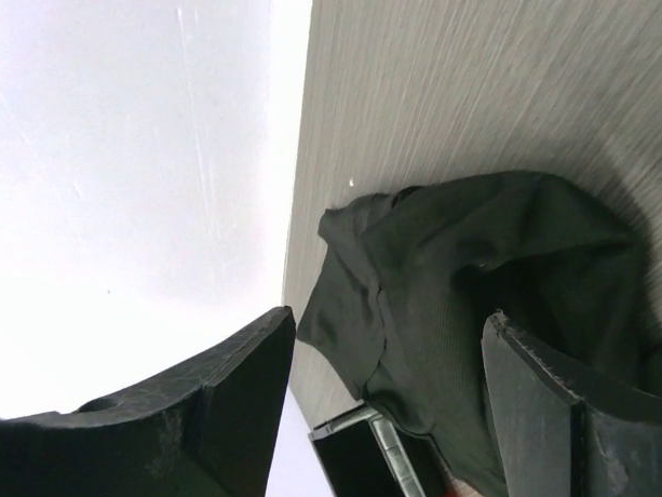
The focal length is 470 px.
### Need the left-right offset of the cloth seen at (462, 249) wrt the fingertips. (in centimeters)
The lateral shift required before the jaws line up with the cloth seen at (462, 249) is 3.1 cm right.

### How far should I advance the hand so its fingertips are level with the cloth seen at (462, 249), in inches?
Along the tool axis, the cloth seen at (462, 249) sits beyond the tool tip by 1.8 in.

